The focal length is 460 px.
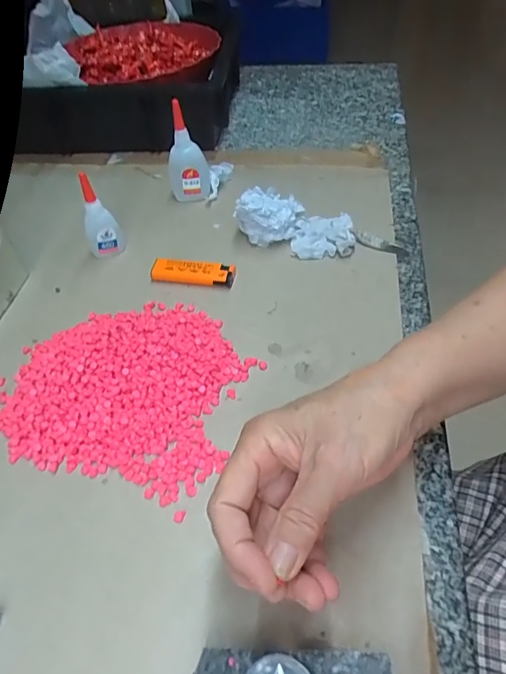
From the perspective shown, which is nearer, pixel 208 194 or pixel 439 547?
pixel 439 547

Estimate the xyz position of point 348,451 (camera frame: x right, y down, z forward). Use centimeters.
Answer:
(4.5, 5.4, 22.0)

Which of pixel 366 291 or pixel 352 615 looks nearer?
pixel 352 615

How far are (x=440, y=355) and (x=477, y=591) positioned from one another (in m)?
0.18

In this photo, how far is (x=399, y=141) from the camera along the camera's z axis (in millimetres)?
633

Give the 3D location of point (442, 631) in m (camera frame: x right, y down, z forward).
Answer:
(0.105, 0.163, 0.258)

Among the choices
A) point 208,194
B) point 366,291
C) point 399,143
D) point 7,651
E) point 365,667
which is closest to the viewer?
point 365,667

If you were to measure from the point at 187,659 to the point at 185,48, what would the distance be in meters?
0.74

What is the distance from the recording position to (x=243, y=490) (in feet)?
0.74

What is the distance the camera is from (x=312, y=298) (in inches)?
16.85

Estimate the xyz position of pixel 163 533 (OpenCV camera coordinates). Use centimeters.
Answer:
(-5.7, 12.5, 29.6)

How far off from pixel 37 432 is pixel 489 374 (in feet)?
1.00

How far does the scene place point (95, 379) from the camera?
0.36 metres

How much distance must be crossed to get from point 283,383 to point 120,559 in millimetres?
167

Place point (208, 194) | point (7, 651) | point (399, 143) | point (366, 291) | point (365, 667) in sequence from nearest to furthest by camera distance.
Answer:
point (365, 667) < point (7, 651) < point (366, 291) < point (208, 194) < point (399, 143)

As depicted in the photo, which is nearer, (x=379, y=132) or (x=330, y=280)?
(x=330, y=280)

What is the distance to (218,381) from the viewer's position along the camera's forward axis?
0.36m

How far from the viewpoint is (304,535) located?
215mm

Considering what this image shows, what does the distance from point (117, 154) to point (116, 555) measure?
0.54 m

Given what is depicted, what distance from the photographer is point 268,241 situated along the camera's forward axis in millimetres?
468

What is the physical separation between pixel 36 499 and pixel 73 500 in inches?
1.01

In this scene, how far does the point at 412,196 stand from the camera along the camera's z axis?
1.773 ft

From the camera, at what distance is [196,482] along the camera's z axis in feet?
1.02
